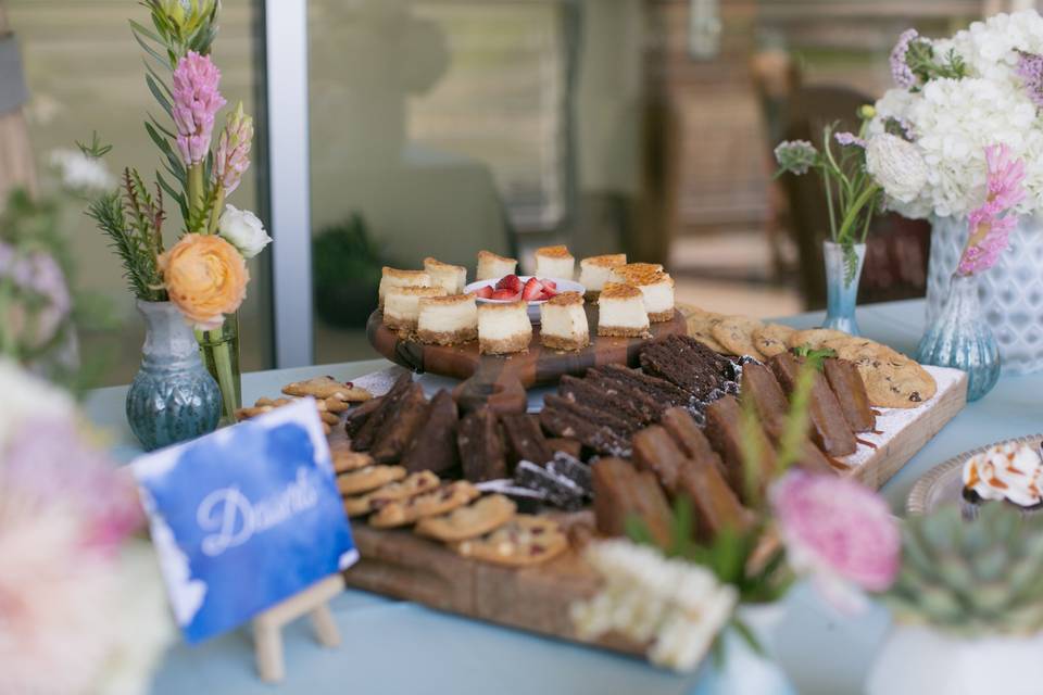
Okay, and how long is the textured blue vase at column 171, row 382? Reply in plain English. It's about 0.12 meters long.
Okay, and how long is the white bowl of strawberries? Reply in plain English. It's about 0.12 meters long.
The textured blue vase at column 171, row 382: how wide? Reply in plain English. Around 0.07 meters across.
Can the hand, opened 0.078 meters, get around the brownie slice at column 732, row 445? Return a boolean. True
